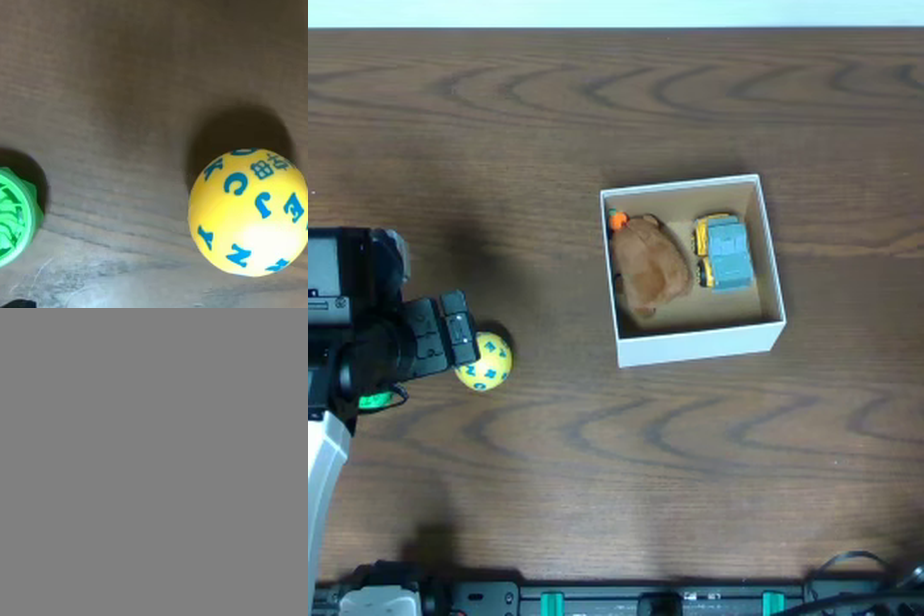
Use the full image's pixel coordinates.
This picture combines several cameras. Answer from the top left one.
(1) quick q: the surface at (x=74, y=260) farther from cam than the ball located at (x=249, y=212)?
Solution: Yes.
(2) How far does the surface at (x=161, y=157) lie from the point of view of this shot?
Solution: 25.2cm.
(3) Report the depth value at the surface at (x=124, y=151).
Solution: 25.2cm.
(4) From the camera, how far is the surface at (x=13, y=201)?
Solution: 22.8cm.
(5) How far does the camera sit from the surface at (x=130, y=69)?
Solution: 25.1cm.
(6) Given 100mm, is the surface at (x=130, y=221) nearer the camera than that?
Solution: No.
